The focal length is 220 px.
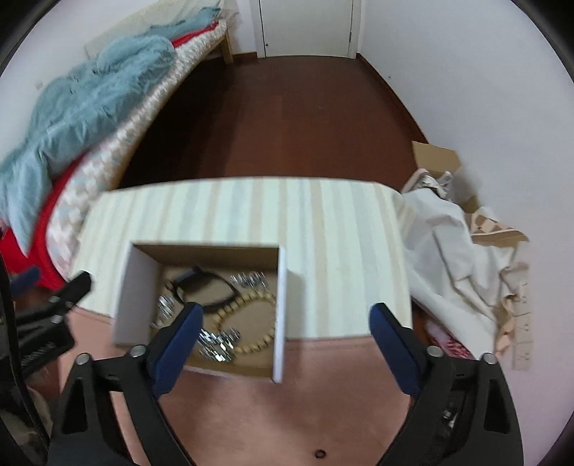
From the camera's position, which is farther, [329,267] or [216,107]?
[216,107]

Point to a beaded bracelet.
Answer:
(251, 323)

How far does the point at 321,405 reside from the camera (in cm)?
19.7

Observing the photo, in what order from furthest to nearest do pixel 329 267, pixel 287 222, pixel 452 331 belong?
1. pixel 452 331
2. pixel 287 222
3. pixel 329 267

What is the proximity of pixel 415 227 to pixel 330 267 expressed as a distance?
476 mm

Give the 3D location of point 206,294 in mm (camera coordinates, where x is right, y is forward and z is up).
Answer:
(-96, 253, -62)

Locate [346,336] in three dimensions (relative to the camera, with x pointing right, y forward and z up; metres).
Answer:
(0.069, 0.229, -0.105)

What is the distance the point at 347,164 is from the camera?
911 mm

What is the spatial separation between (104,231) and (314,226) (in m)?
0.365

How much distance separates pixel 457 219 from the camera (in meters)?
0.471

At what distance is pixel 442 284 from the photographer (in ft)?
1.636

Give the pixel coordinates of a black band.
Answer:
(212, 283)

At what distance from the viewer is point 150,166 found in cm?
95.8

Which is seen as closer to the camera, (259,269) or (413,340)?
(413,340)

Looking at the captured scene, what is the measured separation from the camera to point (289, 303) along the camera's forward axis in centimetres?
24.8

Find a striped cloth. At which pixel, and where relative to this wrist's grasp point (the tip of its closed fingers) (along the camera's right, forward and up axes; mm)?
(323,250), offset (46, 143, 28)

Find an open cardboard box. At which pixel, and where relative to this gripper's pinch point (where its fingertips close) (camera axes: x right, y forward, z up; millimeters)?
(142, 287), offset (-177, 98, -17)

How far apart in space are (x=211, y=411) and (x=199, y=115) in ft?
4.669

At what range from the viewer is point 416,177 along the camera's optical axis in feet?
2.089

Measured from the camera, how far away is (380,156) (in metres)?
0.936

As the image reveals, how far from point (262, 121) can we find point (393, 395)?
1225 millimetres
